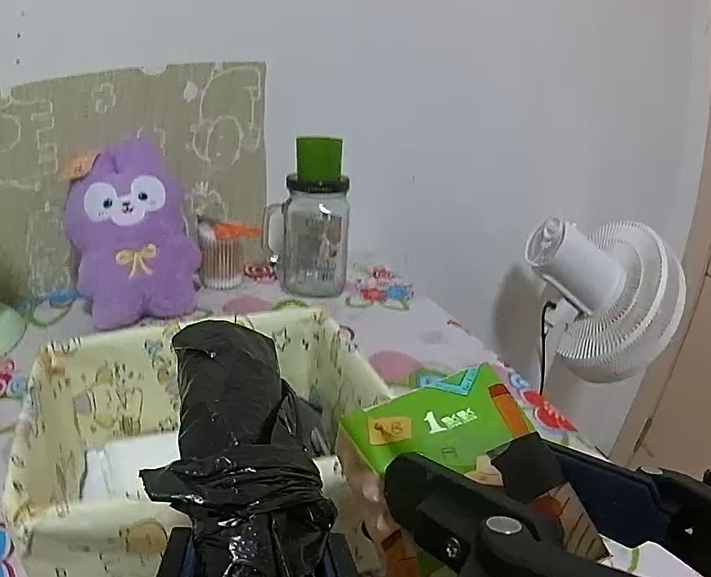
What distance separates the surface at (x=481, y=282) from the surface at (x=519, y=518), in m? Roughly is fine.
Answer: The distance is about 0.83 m.
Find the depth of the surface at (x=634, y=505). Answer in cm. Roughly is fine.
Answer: 11 cm, roughly.
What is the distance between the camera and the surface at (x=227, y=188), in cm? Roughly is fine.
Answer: It's about 64 cm away.
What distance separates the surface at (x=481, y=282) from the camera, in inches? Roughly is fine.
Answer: That's 35 in.
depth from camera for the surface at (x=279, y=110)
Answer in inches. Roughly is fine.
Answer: Looks like 25 in.
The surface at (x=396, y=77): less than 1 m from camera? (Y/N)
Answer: Y.
